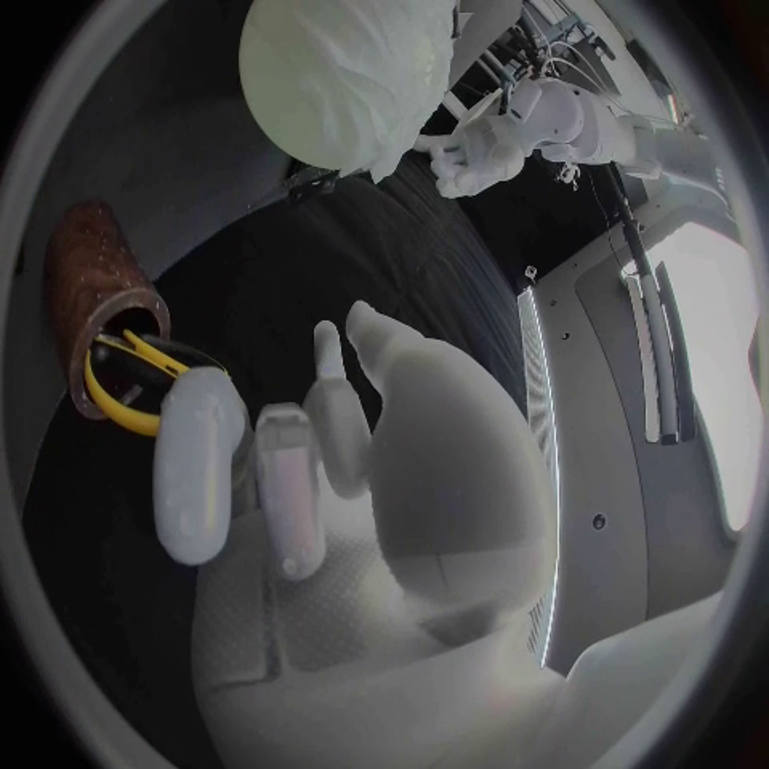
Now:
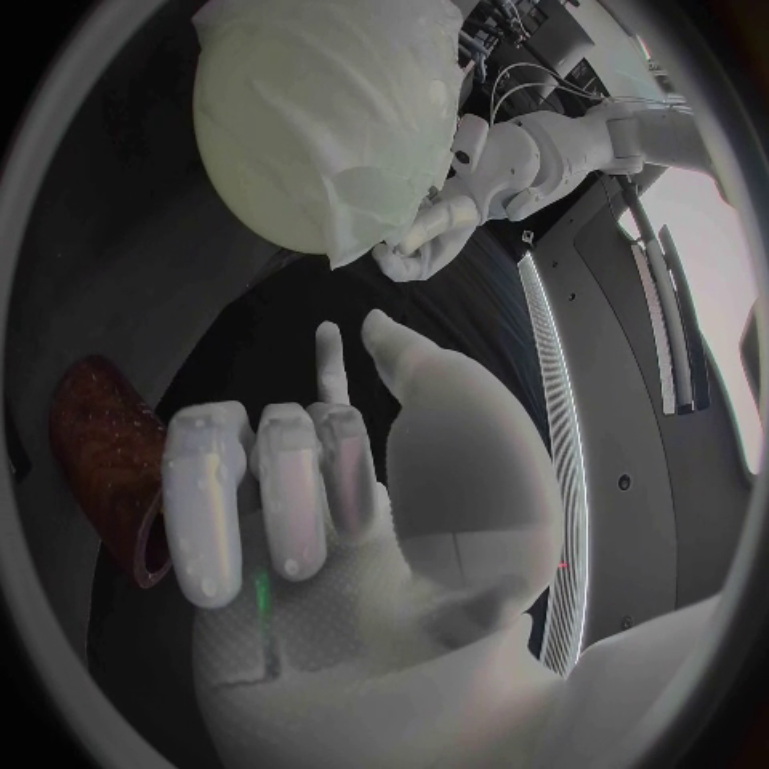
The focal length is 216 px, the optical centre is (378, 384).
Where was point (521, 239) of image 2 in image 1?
[524, 274]
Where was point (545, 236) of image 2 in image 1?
[548, 275]
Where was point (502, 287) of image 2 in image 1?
[498, 313]
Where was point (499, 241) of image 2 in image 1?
[502, 270]
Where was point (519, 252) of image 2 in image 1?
[521, 286]
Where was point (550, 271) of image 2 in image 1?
[548, 309]
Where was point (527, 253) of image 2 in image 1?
[528, 289]
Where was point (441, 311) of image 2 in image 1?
[434, 316]
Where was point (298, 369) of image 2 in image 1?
[285, 327]
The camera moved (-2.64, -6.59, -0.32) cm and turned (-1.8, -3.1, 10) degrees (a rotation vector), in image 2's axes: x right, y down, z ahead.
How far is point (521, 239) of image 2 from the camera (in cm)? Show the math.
In image 1: (524, 274)
Lens distortion: too large to triangulate
Depth by eye ≈ 199.3 cm
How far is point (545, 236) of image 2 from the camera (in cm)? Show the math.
In image 1: (548, 275)
Lens distortion: too large to triangulate
Depth by eye ≈ 183.6 cm
